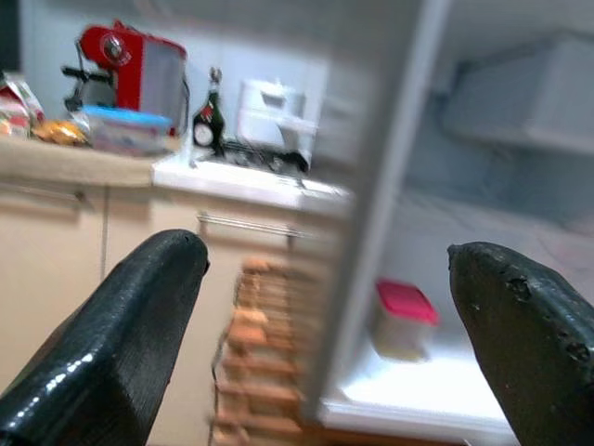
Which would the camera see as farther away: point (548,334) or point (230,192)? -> point (230,192)
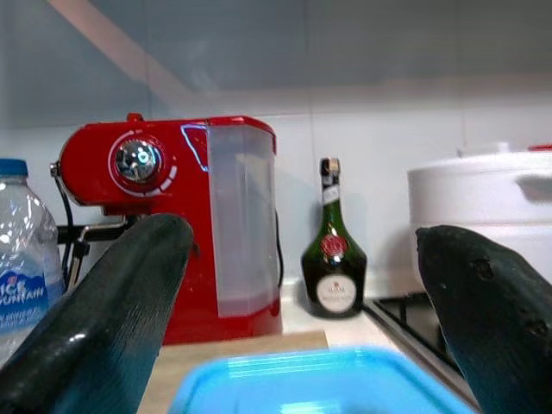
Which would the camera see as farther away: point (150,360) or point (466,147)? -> point (466,147)
